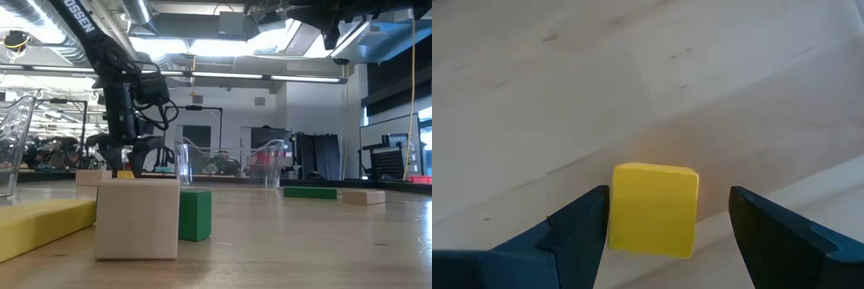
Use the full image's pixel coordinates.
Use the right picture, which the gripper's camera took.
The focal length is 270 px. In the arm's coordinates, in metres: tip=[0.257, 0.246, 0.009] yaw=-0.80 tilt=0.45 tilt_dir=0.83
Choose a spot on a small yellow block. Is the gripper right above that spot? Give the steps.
Small yellow block: at (653, 208)
Where the gripper would land: (668, 201)
Offset right in the image ≈ -0.006 m
Offset up in the image ≈ -0.001 m
Image right, in the arm's axes = (cos(yaw), sin(yaw)) = (cos(-0.80), sin(-0.80)) = (0.697, -0.717)
Image up, in the arm's axes = (-sin(yaw), cos(yaw)) = (0.717, 0.697)
Move = offset right × image right + offset up × image up = -0.006 × (0.697, -0.717) + (-0.001) × (0.717, 0.697) = (-0.005, 0.004) m
Goal = tip + move = (0.257, 0.246) + (-0.005, 0.004) = (0.252, 0.250) m
Distance to move = √((-0.005)² + 0.004²) = 0.006 m
Lined up (within 0.02 m)? 0.006 < 0.02, so yes
